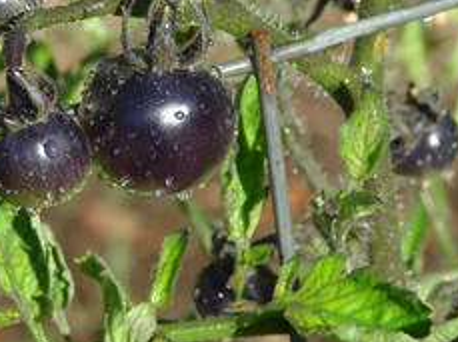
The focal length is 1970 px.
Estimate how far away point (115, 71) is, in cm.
29.1
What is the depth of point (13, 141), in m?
0.287
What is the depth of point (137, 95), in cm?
28.7
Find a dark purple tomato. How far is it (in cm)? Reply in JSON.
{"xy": [157, 125], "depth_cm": 28.6}
